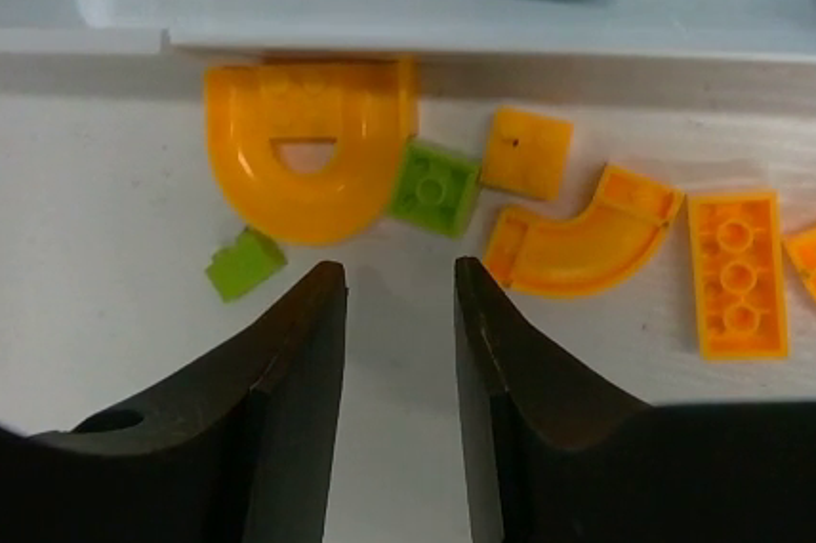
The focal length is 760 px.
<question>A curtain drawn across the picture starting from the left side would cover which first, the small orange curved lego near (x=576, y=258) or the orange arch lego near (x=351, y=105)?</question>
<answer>The orange arch lego</answer>
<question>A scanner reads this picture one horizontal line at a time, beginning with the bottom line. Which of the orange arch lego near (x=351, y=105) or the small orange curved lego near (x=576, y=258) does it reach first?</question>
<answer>The small orange curved lego</answer>
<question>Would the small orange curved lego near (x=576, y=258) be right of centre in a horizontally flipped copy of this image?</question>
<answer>No</answer>
